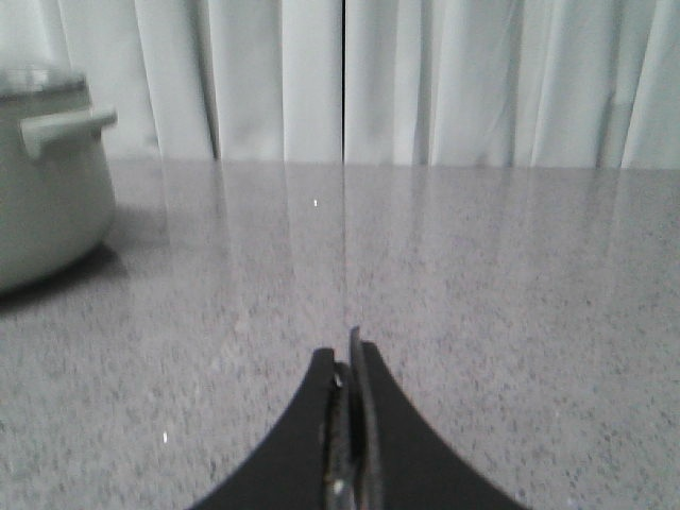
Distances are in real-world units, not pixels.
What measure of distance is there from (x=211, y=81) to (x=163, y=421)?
610 millimetres

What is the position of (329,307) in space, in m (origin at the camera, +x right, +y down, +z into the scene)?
(-0.005, 0.045, 0.364)

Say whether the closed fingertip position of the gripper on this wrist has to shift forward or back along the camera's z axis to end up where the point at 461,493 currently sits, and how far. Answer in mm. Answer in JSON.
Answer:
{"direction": "back", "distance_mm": 53}

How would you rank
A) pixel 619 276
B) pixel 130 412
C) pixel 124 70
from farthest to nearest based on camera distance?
pixel 124 70, pixel 619 276, pixel 130 412

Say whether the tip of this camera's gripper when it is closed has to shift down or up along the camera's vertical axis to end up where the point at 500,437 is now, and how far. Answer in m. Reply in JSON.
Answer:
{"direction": "down", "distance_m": 0.058}

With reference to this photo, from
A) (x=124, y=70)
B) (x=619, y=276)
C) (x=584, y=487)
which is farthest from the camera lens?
(x=124, y=70)

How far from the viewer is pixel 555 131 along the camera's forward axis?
2.373 feet

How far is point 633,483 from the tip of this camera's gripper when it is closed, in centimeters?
17.2

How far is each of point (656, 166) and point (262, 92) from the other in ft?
1.833

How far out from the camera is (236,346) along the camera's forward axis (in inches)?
12.57

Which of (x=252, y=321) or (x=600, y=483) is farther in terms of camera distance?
(x=252, y=321)

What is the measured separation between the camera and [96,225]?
41.8cm

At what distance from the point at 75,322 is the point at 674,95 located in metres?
0.743

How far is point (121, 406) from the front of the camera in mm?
269

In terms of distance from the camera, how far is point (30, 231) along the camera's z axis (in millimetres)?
361

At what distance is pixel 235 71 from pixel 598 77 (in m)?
0.490

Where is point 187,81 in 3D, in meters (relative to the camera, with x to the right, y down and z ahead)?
(-0.214, -0.232, 0.756)

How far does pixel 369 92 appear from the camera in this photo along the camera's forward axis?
2.413ft

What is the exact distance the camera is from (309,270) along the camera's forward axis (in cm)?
42.3

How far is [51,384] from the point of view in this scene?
28.7cm

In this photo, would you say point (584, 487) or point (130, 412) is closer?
point (584, 487)

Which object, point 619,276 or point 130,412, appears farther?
point 619,276

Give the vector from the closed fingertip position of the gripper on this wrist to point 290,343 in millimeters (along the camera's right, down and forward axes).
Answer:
(-31, 30, 205)

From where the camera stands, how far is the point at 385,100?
740 millimetres

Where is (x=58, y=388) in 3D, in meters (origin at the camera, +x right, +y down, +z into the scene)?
(-0.150, 0.078, 0.284)

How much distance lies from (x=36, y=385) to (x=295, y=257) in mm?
215

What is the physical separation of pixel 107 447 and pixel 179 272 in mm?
193
